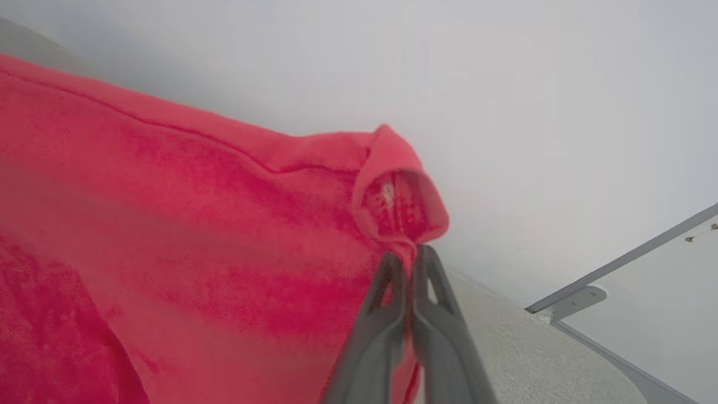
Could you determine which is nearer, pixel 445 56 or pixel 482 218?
pixel 445 56

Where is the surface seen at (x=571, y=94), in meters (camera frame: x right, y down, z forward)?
(0.223, -0.113, 0.356)

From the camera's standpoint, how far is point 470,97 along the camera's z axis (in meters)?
0.410

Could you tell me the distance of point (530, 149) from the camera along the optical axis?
430mm

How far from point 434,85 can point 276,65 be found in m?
0.209

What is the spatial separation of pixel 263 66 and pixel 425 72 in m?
0.218

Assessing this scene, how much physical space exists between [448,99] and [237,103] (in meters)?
0.314

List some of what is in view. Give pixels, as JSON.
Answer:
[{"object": "thin rail", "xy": [717, 211]}]

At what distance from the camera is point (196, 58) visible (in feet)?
1.716

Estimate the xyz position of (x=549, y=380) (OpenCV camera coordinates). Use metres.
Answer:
(0.207, 0.196, 0.377)

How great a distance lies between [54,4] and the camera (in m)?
0.550

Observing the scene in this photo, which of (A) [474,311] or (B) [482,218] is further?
(B) [482,218]

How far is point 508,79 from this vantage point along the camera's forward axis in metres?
0.375

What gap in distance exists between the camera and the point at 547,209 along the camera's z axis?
0.488m

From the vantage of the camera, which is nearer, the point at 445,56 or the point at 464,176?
the point at 445,56

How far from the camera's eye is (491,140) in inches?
17.44

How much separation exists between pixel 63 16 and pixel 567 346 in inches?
32.64

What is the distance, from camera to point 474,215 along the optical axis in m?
0.551
